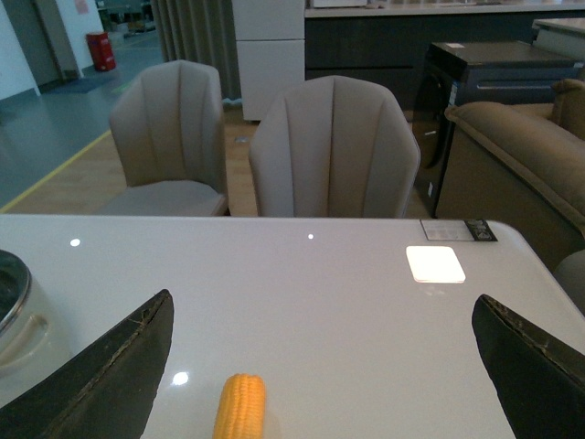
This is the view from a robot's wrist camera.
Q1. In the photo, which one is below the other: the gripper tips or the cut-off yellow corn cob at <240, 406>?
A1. In the photo, the cut-off yellow corn cob at <240, 406> is below the gripper tips.

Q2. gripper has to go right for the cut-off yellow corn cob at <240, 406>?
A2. no

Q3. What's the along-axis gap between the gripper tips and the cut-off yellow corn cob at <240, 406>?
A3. Estimated 14.6 cm.

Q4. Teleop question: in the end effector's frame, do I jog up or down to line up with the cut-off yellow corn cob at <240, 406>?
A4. You'd move down.

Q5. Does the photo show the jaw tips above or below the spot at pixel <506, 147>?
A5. In the photo, the jaw tips are below the spot at pixel <506, 147>.

